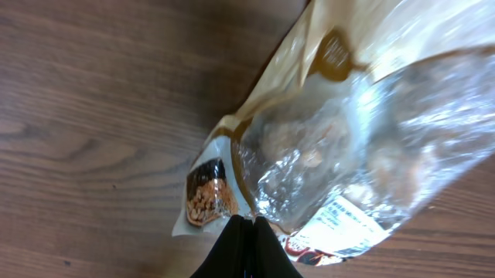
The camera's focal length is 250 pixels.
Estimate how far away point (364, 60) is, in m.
0.121
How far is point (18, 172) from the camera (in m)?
0.170
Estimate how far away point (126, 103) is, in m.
0.144
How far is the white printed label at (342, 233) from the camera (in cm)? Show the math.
True span ≈ 3.4 cm
Edge pixels: (325, 252), (363, 212)
Apparent span = √((363 - 325)² + (252 - 212)²) = 55 px
Distance = focal length · true span / apparent span = 250 · 3.4 / 55 = 15.5 cm
